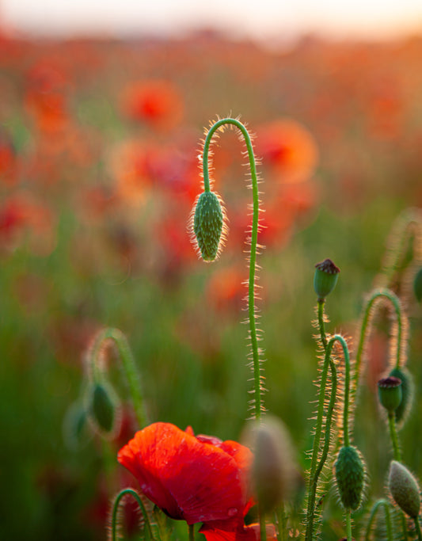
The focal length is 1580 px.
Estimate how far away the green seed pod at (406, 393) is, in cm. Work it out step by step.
Edge pixels: (394, 367), (402, 425)
Actual span ≈ 2.0 cm
Span in the image = √((402 − 394)² + (425 − 367)²) = 59 px
Distance from the camera = focal length × actual span ÷ span in the image = 1580 × 2.0 ÷ 59 = 53.6 cm
